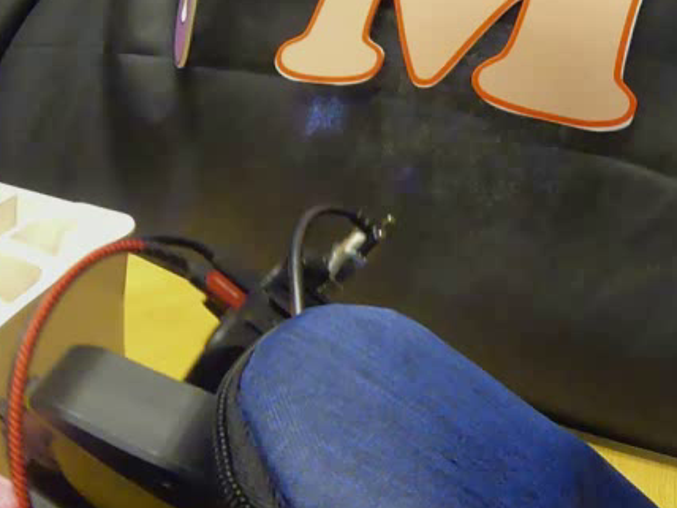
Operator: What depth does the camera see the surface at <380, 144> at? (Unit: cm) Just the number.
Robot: 49
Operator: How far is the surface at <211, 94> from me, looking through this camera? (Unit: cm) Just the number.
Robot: 61
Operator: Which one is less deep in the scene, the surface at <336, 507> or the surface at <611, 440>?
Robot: surface at <336, 507>
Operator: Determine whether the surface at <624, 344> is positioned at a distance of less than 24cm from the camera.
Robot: No
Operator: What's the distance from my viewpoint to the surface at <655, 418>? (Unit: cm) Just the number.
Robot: 37
